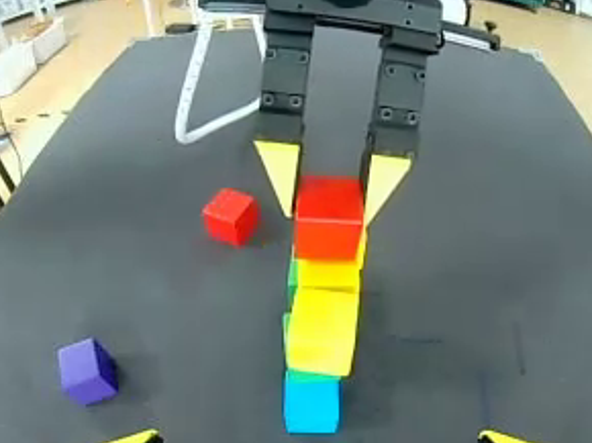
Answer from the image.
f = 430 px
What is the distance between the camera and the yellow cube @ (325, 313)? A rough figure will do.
198 mm

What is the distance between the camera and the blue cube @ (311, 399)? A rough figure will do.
234 mm

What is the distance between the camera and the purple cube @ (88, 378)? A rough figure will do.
232 mm

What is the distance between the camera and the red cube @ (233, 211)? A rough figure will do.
316 mm

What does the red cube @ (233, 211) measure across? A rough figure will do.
42 mm

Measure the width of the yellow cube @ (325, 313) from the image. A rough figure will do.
30 mm

